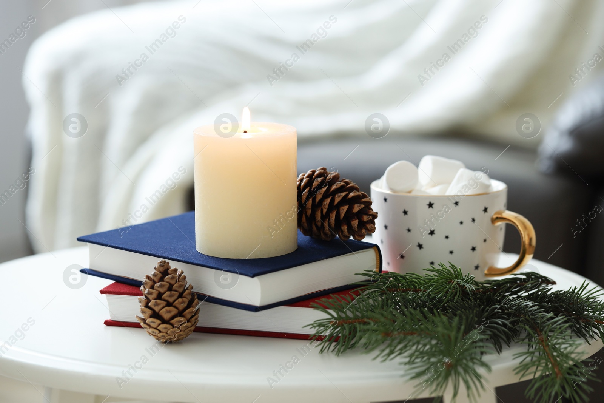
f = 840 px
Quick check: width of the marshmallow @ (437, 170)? Looks like 2.4cm.
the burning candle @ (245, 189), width Probably around 6.6cm.
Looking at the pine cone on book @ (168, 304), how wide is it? My estimate is 3.6cm.
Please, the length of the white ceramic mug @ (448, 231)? Best guess, 11.9cm.
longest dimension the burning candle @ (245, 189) 9.8cm or so.
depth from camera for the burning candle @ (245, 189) It's 55.0cm away.
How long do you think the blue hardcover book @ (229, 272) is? Somewhere around 20.3cm.
